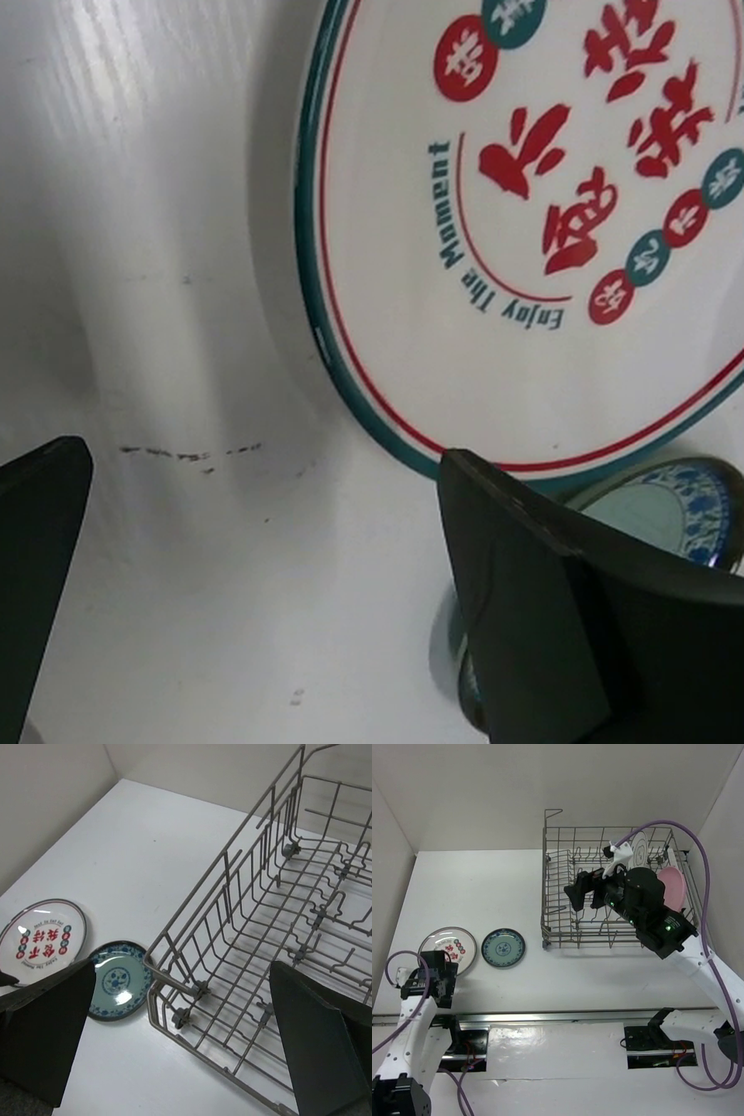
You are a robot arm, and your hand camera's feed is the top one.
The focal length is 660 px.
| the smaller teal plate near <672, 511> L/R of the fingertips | right |
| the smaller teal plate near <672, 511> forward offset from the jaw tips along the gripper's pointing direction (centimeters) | 5 |
